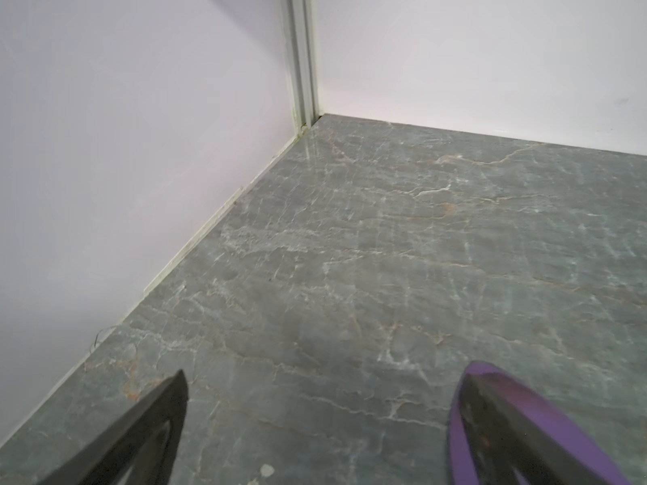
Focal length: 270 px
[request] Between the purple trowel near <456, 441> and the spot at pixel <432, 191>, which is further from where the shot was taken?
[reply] Probably the spot at pixel <432, 191>.
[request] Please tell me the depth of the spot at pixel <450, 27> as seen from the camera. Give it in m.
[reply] I'd say 0.345m.
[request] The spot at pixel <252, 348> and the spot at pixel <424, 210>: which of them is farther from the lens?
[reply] The spot at pixel <424, 210> is further.
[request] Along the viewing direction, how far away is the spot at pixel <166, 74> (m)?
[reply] I'd estimate 0.251m.
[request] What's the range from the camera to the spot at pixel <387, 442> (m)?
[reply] 0.159m, roughly.
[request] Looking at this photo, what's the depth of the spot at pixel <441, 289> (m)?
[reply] Its depth is about 0.221m.
